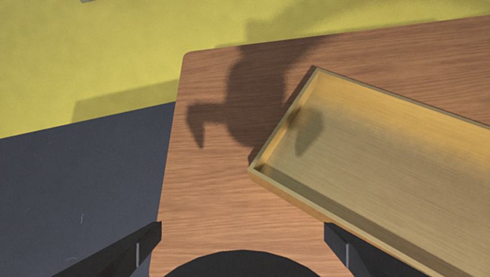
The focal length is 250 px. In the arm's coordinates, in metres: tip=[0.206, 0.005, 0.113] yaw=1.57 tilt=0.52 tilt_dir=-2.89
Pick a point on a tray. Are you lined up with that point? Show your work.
Tray: pixel (385, 173)
Spot straight below the gripper: (259, 250)
Error right in the picture ~ 0.147 m
Error up in the picture ~ 0.080 m
Picture right, in the arm's axes = (cos(yaw), sin(yaw)) = (cos(1.57), sin(1.57)) = (0.001, 1.000)
Picture up, in the arm's axes = (-sin(yaw), cos(yaw)) = (-1.000, 0.001)
Move = error right * picture right + error up * picture up = 0.147 * (0.001, 1.000) + 0.080 * (-1.000, 0.001) = (-0.080, 0.147) m
Target = tip + move = (0.206, 0.005) + (-0.080, 0.147) = (0.126, 0.152) m
Distance to move = sqrt((-0.080)**2 + 0.147**2) = 0.167 m
Lined up (within 0.02 m)? 0.167 >= 0.02, so no
